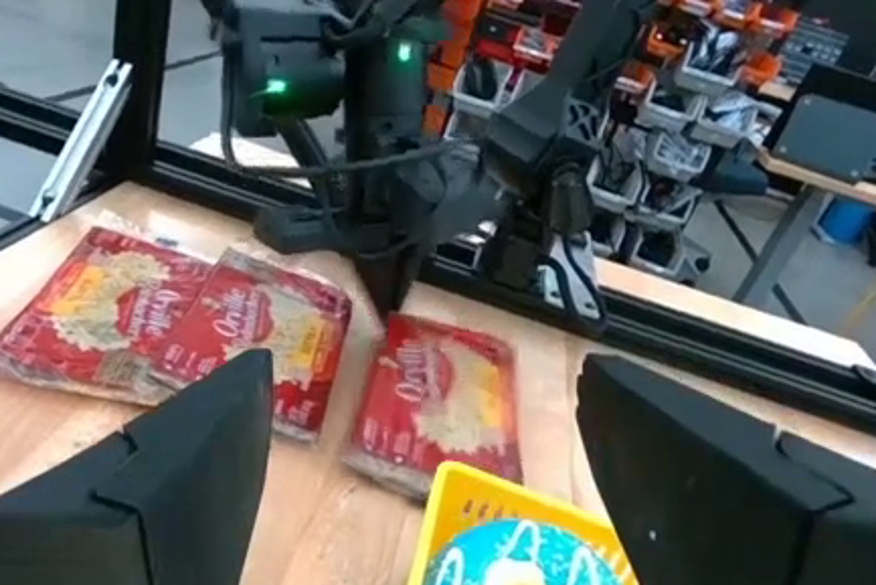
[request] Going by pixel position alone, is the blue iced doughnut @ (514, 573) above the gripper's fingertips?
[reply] No.
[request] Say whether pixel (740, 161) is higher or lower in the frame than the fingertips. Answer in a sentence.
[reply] In the frame, pixel (740, 161) appears higher than the fingertips.
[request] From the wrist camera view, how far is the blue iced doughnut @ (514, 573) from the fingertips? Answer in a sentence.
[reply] From the fingertips, the distance to the blue iced doughnut @ (514, 573) comes to 191 millimeters.
